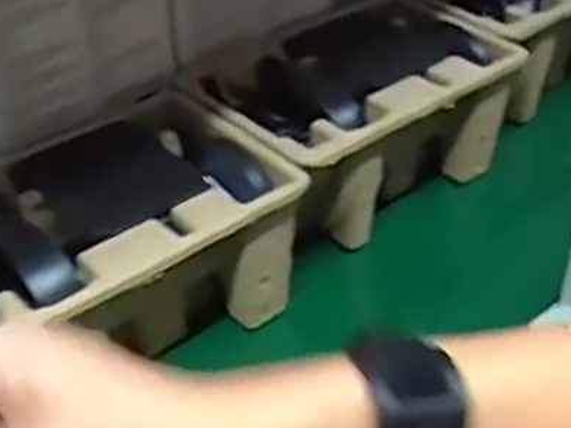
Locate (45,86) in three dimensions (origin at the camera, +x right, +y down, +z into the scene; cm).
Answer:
(-15.0, -8.0, 57.7)

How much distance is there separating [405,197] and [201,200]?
0.725 ft

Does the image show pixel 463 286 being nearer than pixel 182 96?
No

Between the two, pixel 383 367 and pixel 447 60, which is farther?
pixel 447 60

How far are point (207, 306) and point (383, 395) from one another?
32.0 cm

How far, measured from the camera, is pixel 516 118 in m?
0.783

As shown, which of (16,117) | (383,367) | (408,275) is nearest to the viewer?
(383,367)

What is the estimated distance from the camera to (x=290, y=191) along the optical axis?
53.1 cm

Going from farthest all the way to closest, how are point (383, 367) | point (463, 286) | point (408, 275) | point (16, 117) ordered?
point (463, 286)
point (408, 275)
point (16, 117)
point (383, 367)

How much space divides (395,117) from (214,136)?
11.8cm

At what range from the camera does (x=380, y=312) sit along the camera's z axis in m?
0.690

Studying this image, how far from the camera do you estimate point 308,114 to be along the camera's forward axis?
0.613 meters

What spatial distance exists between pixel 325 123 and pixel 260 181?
6.4 centimetres

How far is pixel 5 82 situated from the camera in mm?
557

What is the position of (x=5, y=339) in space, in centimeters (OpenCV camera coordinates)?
(-8.3, 3.8, 27.3)

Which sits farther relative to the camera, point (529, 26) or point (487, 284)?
point (487, 284)

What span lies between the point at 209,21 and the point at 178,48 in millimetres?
32

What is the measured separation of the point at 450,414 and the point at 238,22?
1.502 ft

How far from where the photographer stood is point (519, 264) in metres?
0.850

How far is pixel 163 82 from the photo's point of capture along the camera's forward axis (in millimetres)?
654

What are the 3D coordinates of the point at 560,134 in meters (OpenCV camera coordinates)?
(0.249, -0.072, 0.817)

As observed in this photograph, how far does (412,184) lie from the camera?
68.9 centimetres

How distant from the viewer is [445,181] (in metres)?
0.730
